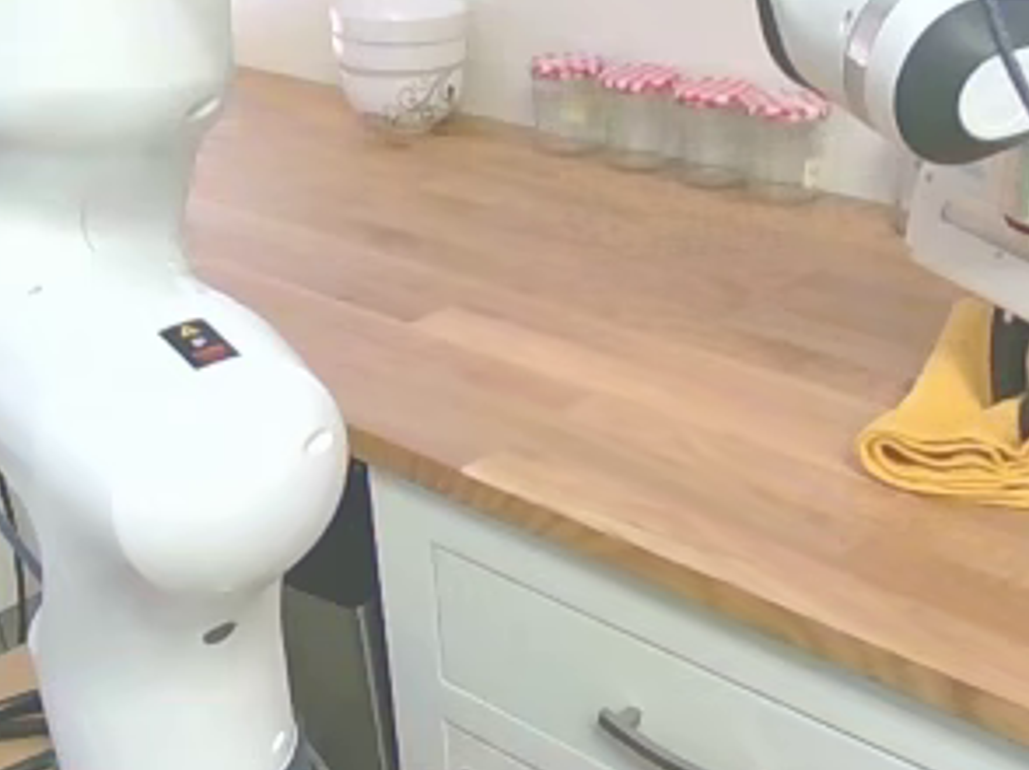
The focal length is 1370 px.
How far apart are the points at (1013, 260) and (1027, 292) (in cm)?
2.0
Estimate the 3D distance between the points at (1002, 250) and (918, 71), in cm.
19.1
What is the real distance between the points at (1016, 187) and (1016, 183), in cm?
0.2
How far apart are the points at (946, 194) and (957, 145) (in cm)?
16.4
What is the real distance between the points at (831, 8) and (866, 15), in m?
0.031
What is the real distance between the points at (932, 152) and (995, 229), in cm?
15.2
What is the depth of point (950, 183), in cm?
82.3
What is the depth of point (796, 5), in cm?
72.7
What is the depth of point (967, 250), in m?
0.835
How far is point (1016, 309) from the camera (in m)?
0.822
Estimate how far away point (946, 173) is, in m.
0.823
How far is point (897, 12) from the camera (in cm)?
66.2
